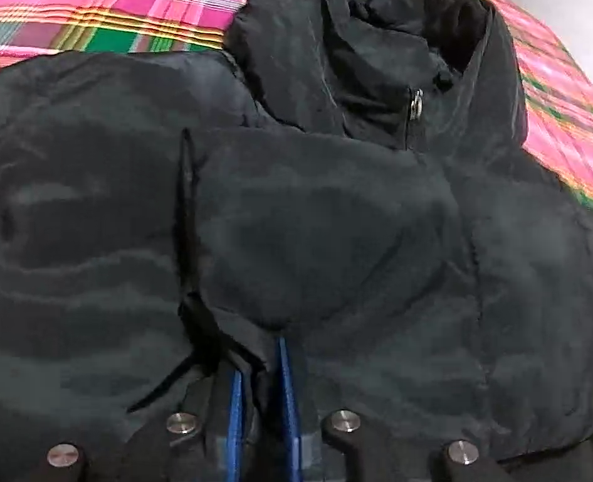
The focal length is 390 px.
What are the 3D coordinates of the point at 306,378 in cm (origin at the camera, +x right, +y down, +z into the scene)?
(0.3, 3.4, 9.3)

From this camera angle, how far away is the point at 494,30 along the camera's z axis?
0.265 metres

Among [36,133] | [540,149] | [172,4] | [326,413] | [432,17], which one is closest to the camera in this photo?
[326,413]

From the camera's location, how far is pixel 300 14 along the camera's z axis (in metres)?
0.210

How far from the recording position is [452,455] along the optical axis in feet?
0.217

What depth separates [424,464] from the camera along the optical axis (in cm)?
6.8

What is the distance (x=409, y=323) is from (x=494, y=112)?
19.9cm

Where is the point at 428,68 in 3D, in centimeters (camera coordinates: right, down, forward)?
(10.8, -13.6, 27.3)

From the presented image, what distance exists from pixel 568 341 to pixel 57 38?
1.188 feet

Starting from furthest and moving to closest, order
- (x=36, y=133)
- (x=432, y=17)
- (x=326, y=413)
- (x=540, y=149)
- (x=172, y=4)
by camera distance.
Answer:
(x=540, y=149) > (x=432, y=17) > (x=172, y=4) > (x=36, y=133) > (x=326, y=413)

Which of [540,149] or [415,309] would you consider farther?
[540,149]

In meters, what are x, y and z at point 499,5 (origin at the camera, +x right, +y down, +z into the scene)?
(0.565, -0.627, 0.794)

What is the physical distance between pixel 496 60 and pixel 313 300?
266 millimetres

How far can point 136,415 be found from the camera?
0.295 ft

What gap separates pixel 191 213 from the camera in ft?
0.385

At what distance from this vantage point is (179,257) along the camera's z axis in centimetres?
11.7

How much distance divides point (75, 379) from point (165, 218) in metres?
0.058

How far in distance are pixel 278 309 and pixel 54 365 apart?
69 mm

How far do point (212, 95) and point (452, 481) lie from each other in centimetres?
18.6

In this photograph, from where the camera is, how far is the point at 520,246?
0.509ft

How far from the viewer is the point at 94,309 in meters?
0.097

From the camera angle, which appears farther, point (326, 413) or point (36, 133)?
point (36, 133)

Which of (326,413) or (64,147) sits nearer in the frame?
(326,413)
